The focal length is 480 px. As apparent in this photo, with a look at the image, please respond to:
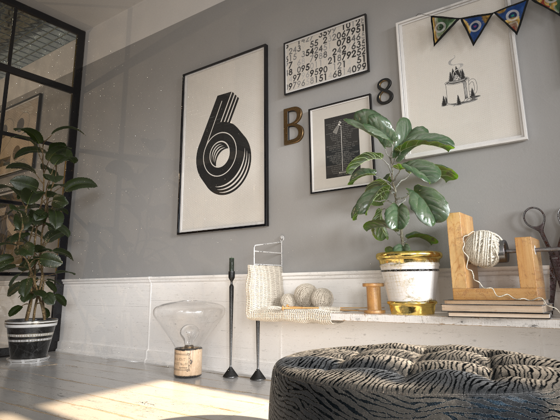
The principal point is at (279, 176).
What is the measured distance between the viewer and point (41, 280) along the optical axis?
373cm

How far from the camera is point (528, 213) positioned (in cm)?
217

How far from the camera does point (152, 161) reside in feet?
12.5

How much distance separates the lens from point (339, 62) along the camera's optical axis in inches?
114

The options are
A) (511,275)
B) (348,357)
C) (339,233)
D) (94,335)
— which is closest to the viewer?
(348,357)

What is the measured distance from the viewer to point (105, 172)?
13.7ft

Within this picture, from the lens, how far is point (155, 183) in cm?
376

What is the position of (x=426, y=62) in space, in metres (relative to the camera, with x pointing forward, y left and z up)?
(2.57, -0.78, 0.61)

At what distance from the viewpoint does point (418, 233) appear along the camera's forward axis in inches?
92.7

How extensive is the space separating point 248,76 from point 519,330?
87.2 inches

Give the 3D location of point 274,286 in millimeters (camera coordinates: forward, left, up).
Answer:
(2783, 33, -632)

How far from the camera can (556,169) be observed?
2.14 metres

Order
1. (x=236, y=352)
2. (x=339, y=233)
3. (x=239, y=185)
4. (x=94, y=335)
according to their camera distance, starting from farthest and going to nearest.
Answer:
(x=94, y=335) → (x=239, y=185) → (x=236, y=352) → (x=339, y=233)

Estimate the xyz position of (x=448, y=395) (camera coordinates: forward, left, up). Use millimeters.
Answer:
(857, -298, -388)

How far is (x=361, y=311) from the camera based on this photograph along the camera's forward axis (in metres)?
2.40

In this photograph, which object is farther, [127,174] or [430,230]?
[127,174]

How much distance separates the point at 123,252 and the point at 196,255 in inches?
32.4

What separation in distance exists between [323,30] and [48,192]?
236 centimetres

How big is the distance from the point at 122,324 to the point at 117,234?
706 mm

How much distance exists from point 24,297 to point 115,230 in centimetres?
80

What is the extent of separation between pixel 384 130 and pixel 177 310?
1547 mm

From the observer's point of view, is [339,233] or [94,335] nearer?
[339,233]

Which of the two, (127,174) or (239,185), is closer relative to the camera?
(239,185)
